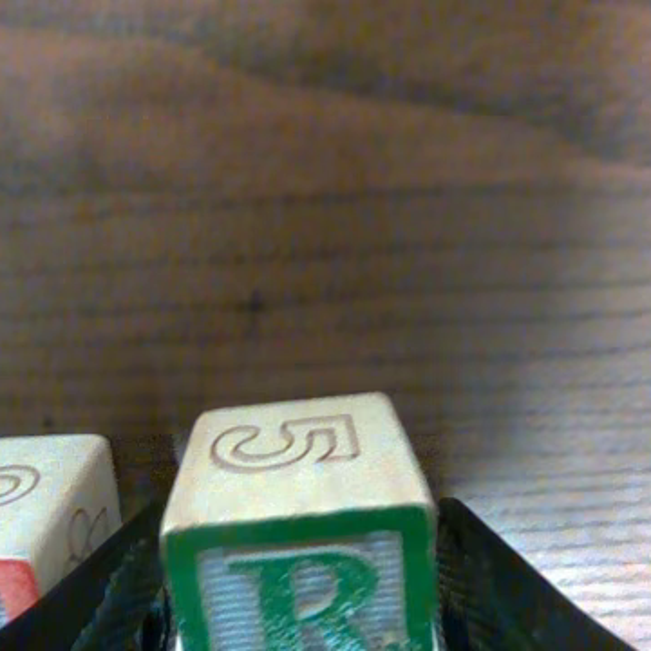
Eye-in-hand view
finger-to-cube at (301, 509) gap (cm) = 3.0
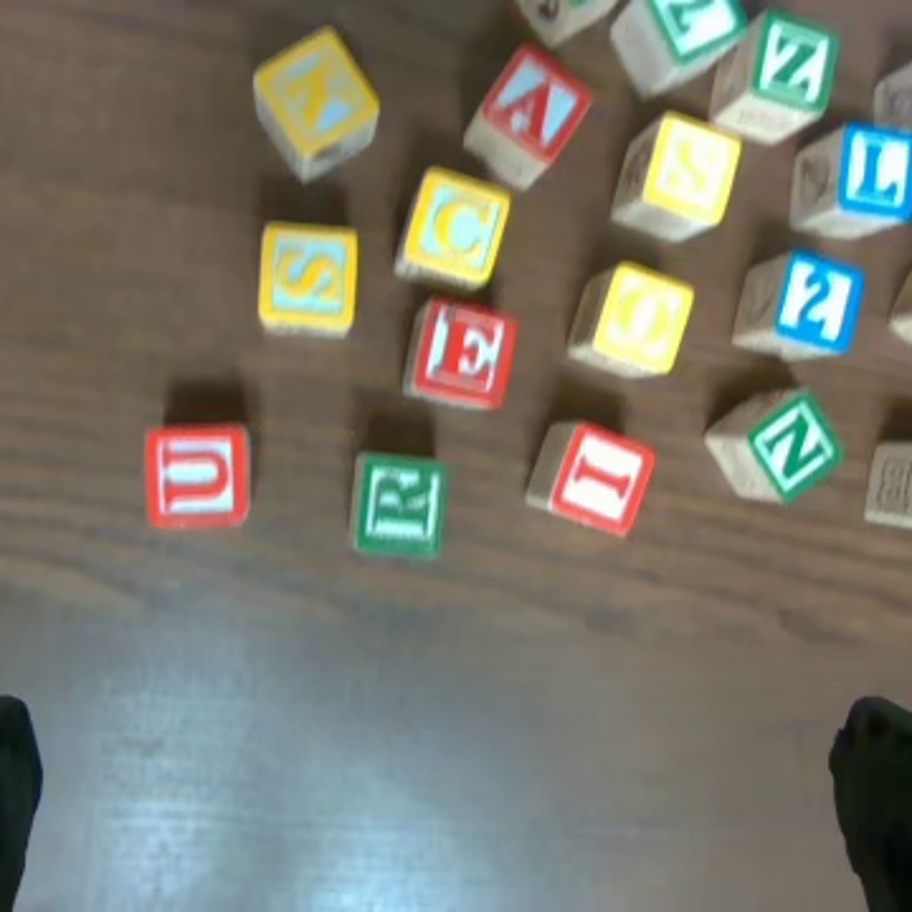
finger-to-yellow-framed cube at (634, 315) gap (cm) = 21.1
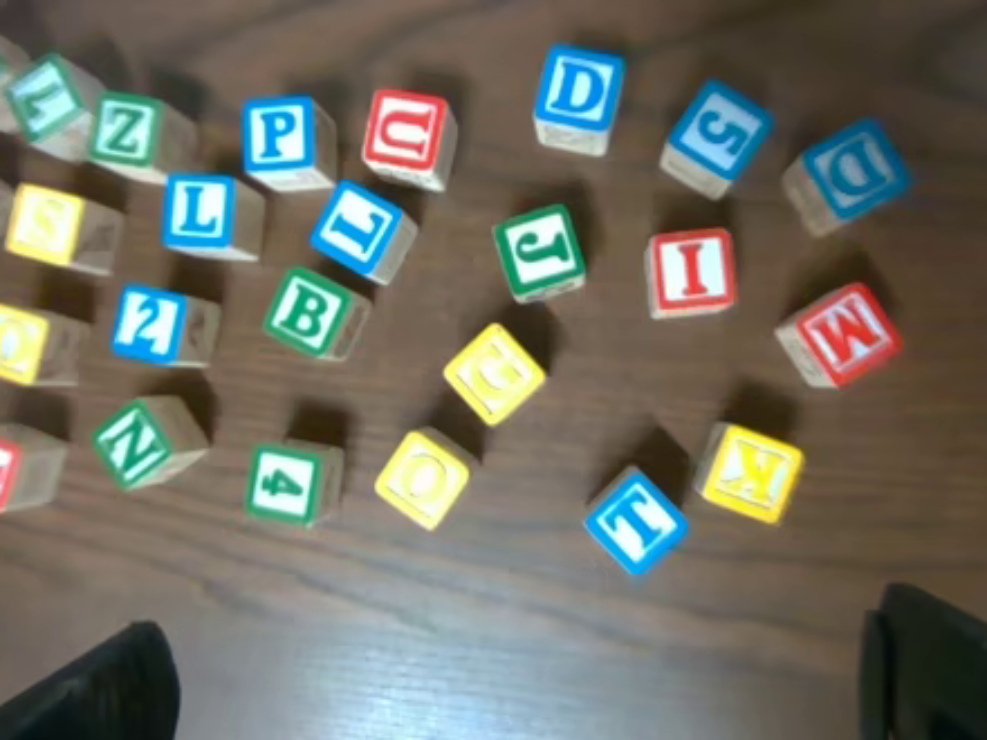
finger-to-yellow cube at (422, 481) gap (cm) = 20.1
